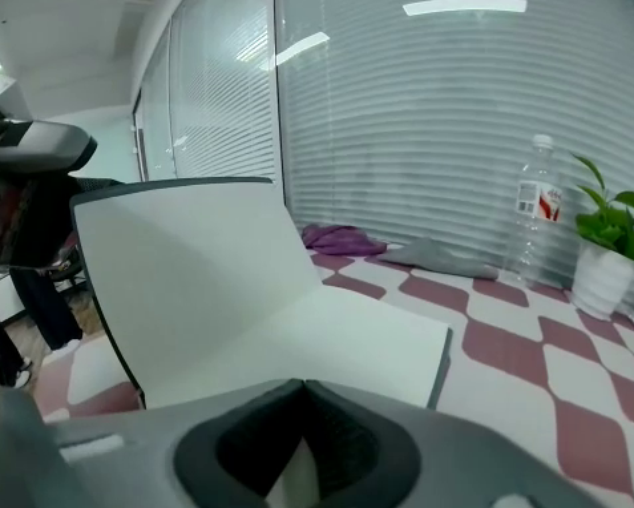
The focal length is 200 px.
Guess how far pixel 257,148 is from the lens.
(A) 669 mm
(B) 2033 mm
(C) 1166 mm
(D) 384 mm
A
How far does pixel 398,206 lie from the point of view of this shot?
(A) 249 mm
(B) 457 mm
B
From where this photo was taken, how far away is pixel 447,281?
(A) 807 mm
(B) 463 mm
(C) 153 mm
(D) 266 mm
D
Can you measure pixel 398,206 to pixel 368,193?
(A) 46 mm
(B) 81 mm
B
